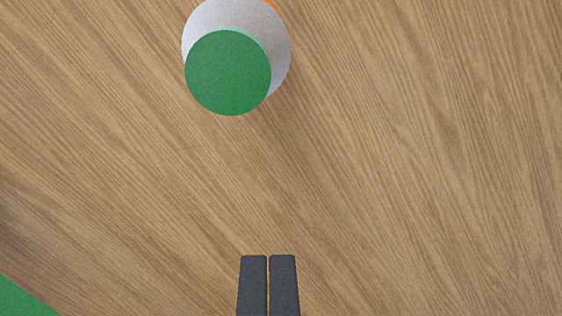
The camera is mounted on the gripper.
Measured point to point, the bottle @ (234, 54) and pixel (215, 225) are 22.8 cm apart.
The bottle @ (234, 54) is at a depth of 11.2 cm.
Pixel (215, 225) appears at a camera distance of 31.2 cm.
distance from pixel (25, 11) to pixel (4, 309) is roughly 191.0 cm
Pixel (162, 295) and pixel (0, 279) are 160.8 cm apart.
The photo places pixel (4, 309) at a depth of 154.5 cm.
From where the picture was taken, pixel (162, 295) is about 35.4 cm away.
